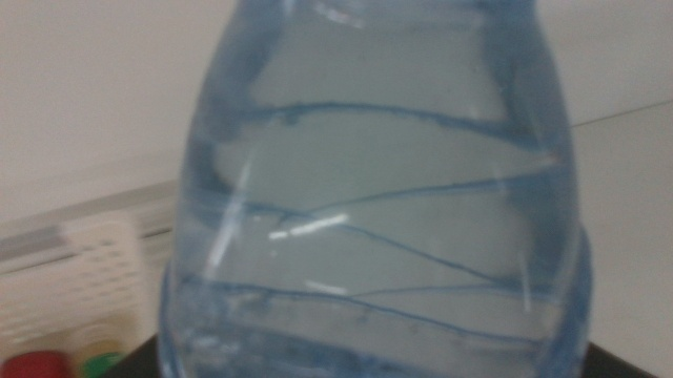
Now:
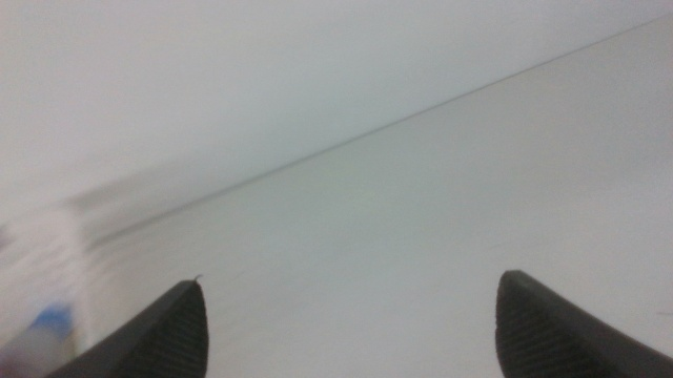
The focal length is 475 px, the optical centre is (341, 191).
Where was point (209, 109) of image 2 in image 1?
hidden
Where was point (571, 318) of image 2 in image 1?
on the gripper
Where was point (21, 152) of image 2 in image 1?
[79, 136]
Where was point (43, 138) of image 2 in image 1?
[105, 124]
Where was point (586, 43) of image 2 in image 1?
out of view
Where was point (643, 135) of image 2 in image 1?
out of view
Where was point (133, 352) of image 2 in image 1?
on the gripper
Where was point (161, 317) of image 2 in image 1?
on the gripper
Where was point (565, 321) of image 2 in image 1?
on the gripper
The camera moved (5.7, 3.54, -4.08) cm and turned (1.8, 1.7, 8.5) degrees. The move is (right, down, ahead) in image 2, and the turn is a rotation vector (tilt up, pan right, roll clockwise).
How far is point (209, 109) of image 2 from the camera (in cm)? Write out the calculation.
In image 1: hidden, so can't triangulate
Estimated depth ≈ 48.3 cm
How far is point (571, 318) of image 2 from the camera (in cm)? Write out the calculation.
In image 1: it moves with the camera, so can't triangulate
Estimated depth ≈ 9.0 cm
